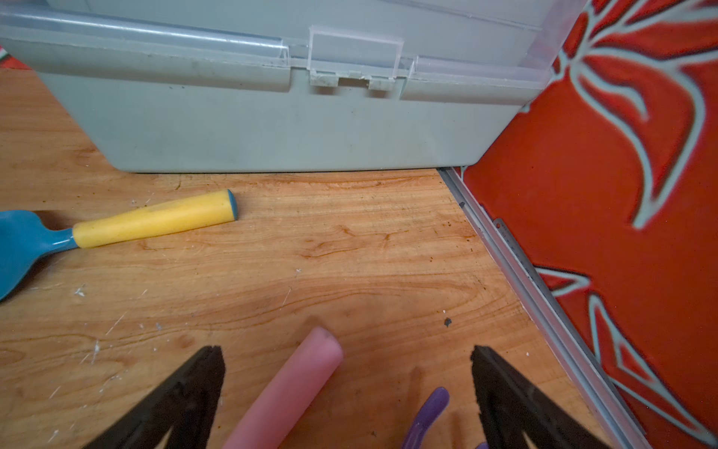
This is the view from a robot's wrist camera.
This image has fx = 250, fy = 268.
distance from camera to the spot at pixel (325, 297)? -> approximately 19.6 cm
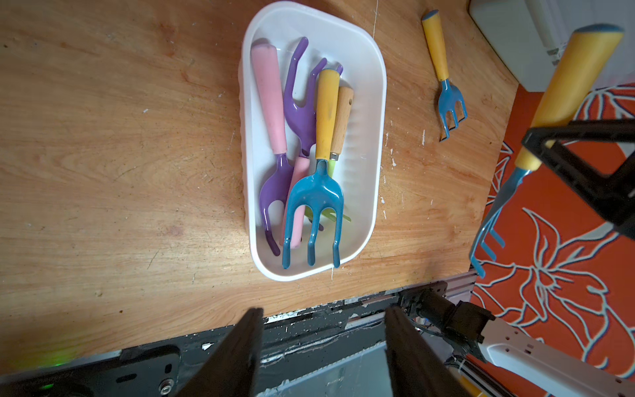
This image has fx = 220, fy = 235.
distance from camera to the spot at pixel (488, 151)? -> approximately 58.9 cm
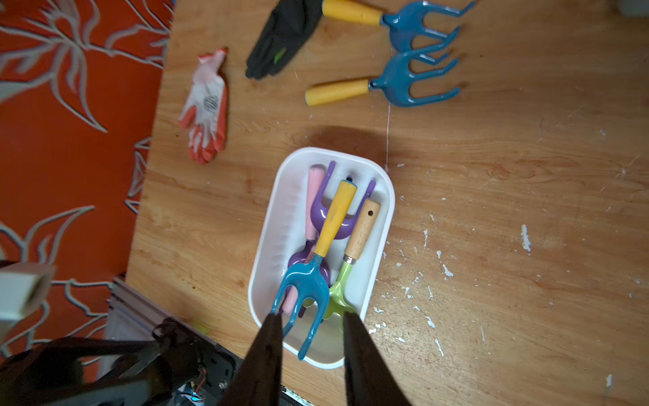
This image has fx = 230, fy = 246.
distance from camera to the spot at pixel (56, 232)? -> approximately 46.9 cm
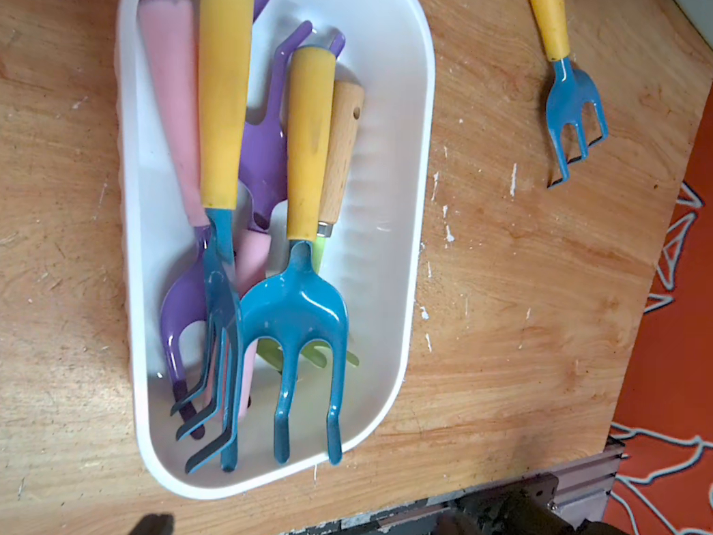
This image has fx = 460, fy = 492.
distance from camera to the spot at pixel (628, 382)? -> approximately 78.0 cm
